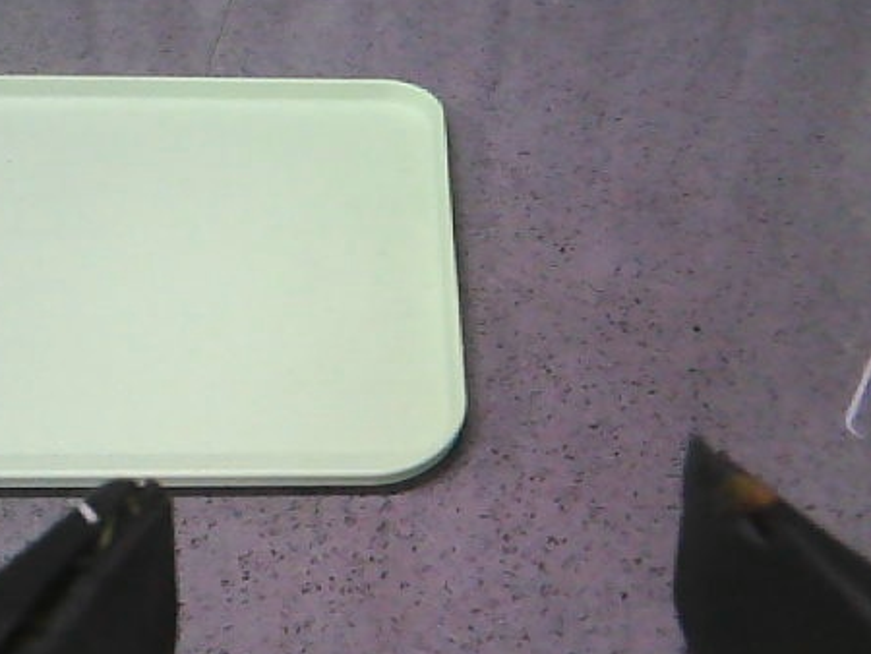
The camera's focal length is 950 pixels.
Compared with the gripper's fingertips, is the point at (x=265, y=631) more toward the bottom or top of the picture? bottom
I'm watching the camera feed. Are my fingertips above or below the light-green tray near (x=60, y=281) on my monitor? below
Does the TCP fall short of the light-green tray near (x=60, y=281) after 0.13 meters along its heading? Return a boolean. true
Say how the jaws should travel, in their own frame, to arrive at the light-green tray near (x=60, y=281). left 0.149 meters, down 0.072 meters and forward 0.280 meters
